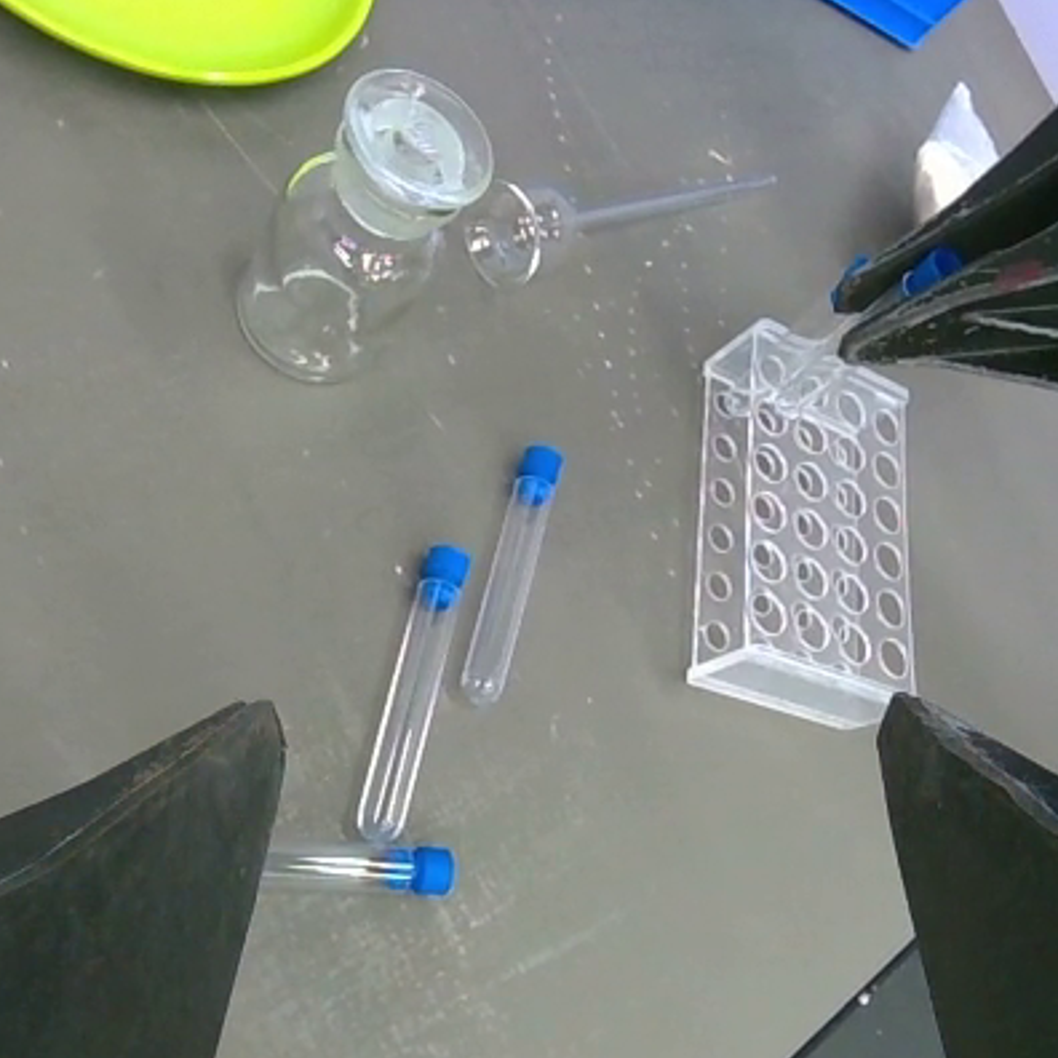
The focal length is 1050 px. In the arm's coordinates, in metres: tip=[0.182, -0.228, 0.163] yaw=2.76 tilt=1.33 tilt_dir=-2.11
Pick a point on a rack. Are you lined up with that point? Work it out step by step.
Rack: pixel (813, 524)
Going straight down, the gripper lands at: (280, 866)
Offset right in the picture ≈ 0.164 m
Offset up in the picture ≈ 0.127 m
Picture right, in the arm's axes = (cos(yaw), sin(yaw)) = (cos(2.76), sin(2.76)) = (-0.928, 0.372)
Picture up, in the arm's axes = (-sin(yaw), cos(yaw)) = (-0.372, -0.928)
Move = offset right * picture right + offset up * picture up = 0.164 * (-0.928, 0.372) + 0.127 * (-0.372, -0.928) = (-0.199, -0.057) m
Goal = tip + move = (0.182, -0.228) + (-0.199, -0.057) = (-0.017, -0.285) m
Length of the move = sqrt((-0.199)^2 + (-0.057)^2) = 0.207 m
Lined up (within 0.02 m)? 0.207 >= 0.02, so no
